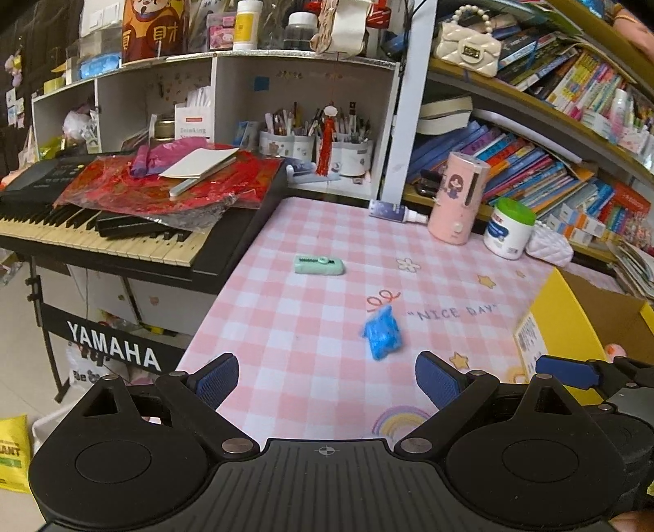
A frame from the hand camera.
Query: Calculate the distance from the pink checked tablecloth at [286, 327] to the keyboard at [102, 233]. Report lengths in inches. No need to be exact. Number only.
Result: 14
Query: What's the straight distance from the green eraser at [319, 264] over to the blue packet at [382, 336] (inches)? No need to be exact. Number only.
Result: 6
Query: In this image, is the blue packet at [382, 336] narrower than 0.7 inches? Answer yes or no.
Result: no
